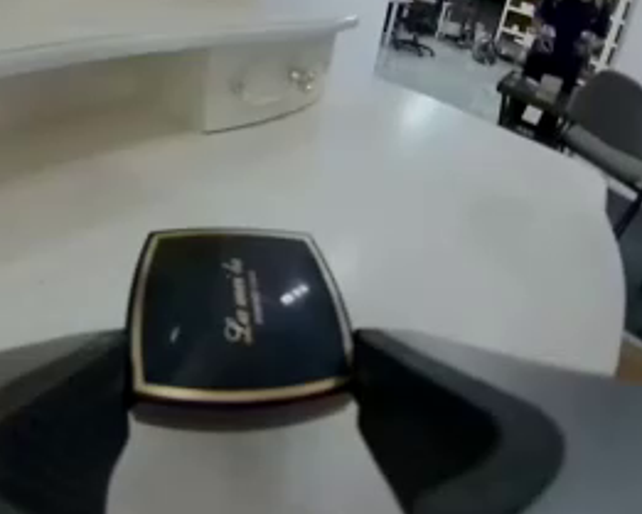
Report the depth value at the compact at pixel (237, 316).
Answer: 3.9 inches
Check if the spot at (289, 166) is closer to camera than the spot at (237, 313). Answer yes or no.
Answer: no
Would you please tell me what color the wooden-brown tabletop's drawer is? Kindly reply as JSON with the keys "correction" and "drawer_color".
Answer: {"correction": "The tabletop is white, not wooden-brown.", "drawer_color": "white"}
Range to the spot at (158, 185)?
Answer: 8.6 inches
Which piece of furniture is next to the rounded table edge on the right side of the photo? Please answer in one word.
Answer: Chair
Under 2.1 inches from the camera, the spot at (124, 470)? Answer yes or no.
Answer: no
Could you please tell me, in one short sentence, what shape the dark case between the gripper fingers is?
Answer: It is roughly square with gently curved sides.
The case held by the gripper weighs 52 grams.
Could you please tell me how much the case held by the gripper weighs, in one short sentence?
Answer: The case weighs 52 grams.
